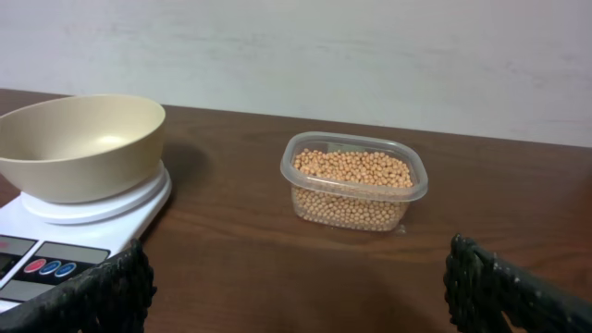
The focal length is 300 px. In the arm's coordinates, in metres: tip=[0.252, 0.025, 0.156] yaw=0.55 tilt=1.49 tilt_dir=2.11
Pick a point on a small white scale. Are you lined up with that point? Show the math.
Small white scale: pixel (60, 237)
Where the gripper would land if lowered straight down: below the image
Error right in the image ≈ -0.223 m
Error up in the image ≈ 0.153 m
Image right, in the arm's axes = (cos(yaw), sin(yaw)) = (cos(0.55), sin(0.55)) = (0.853, 0.523)
Image up, in the arm's axes = (-sin(yaw), cos(yaw)) = (-0.523, 0.853)
Move = error right * image right + error up * image up = -0.223 * (0.853, 0.523) + 0.153 * (-0.523, 0.853) = (-0.270, 0.014) m
New position = tip + move = (0.252, 0.025) + (-0.270, 0.014) = (-0.018, 0.039) m
Distance to move = sqrt((-0.270)^2 + 0.014^2) = 0.270 m
Lined up (within 0.02 m)? 0.270 >= 0.02, so no
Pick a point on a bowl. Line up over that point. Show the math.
Bowl: pixel (80, 142)
Where the gripper would land if lowered straight down: below the image
Error right in the image ≈ -0.268 m
Error up in the image ≈ 0.280 m
Image right, in the arm's axes = (cos(yaw), sin(yaw)) = (cos(0.55), sin(0.55)) = (0.853, 0.523)
Image up, in the arm's axes = (-sin(yaw), cos(yaw)) = (-0.523, 0.853)
Move = error right * image right + error up * image up = -0.268 * (0.853, 0.523) + 0.280 * (-0.523, 0.853) = (-0.375, 0.099) m
New position = tip + move = (0.252, 0.025) + (-0.375, 0.099) = (-0.123, 0.124) m
Distance to move = sqrt((-0.375)^2 + 0.099^2) = 0.388 m
Lined up to begin with (within 0.02 m)? 0.388 >= 0.02, so no
